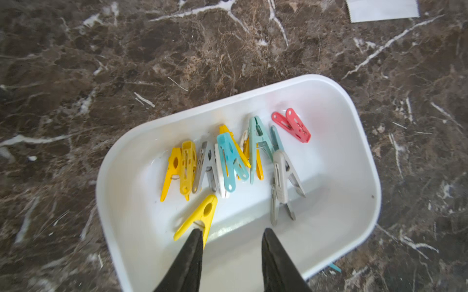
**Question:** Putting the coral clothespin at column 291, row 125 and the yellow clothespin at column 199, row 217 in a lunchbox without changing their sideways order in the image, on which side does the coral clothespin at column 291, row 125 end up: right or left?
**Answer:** Right.

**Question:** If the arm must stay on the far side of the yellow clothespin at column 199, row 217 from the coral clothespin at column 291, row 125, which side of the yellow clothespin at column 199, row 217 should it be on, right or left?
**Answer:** Left.

